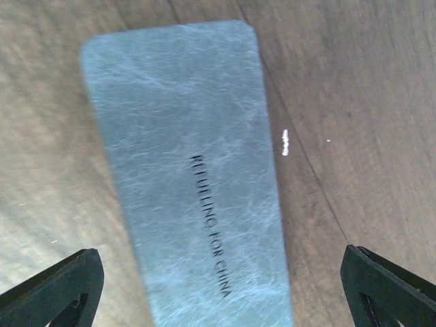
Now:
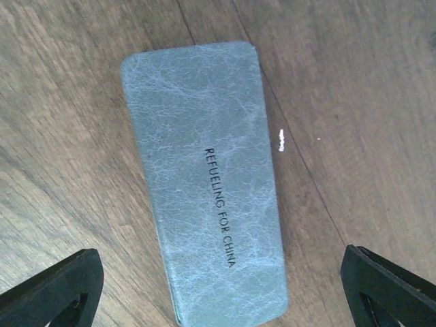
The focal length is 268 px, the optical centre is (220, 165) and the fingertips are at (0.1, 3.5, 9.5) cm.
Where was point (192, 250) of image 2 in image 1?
[177, 279]
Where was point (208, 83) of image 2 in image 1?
[193, 73]
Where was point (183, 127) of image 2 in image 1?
[163, 129]
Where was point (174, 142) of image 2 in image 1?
[152, 148]
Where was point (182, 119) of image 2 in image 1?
[161, 119]
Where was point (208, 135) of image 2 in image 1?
[195, 139]
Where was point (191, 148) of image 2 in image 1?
[174, 155]
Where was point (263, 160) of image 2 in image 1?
[264, 169]
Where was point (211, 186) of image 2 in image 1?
[199, 201]
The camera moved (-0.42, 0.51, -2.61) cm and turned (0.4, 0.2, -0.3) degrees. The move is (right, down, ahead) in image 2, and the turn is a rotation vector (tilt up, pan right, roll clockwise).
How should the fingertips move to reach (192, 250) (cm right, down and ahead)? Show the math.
Match in image 1: (177, 279)
Lens distortion: small
Without the rotation = (177, 279) rotated by (-0.4, -0.2, 0.3) degrees = (175, 281)
Parallax in y = 281 - 250 = 31 px
Pixels from centre = 281 - 165 = 116 px
Depth = (focal length * move down - pixels from centre * move ahead) / parallax = (268 * 0.51 - 116 * (-2.61)) / 31 = (136.68 - (-302.76)) / 31 = 439.44 / 31 = 14.2 cm
Right of the camera = (x - centre x) * depth / focal length = (192 - 220) * 14.2 / 268 = -1.5 cm
Down from the camera = (y - centre y) * depth / focal length = (250 - 165) * 14.2 / 268 = 4.5 cm
Offset = (right, down, depth) - fingertips = (-1.5, 4.5, 14.2) - (0.1, 3.5, 9.5) = (-1.6, 1.0, 4.7) cm
Between the fingers? no
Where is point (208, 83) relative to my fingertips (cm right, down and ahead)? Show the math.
Match in image 1: (193, 73)
Lens distortion: small
Without the rotation = (193, 73) rotated by (-0.4, -0.2, 0.3) degrees = (193, 75)
Parallax in x = 193 - 208 = -15 px
Pixels from centre = 193 - 220 = -27 px
Depth = (focal length * move right - pixels from centre * move ahead) / parallax = (268 * (-0.42) - (-27) * (-2.61)) / (-15) = (-112.56 - 70.47) / (-15) = -183.03 / (-15) = 12.2 cm
Right of the camera = (x - centre x) * depth / focal length = (208 - 220) * 12.2 / 268 = -0.5 cm
Down from the camera = (y - centre y) * depth / focal length = (83 - 165) * 12.2 / 268 = -3.7 cm
Offset = (right, down, depth) - fingertips = (-0.5, -3.7, 12.2) - (0.1, 3.5, 9.5) = (-0.6, -7.2, 2.7) cm
Between the fingers? no
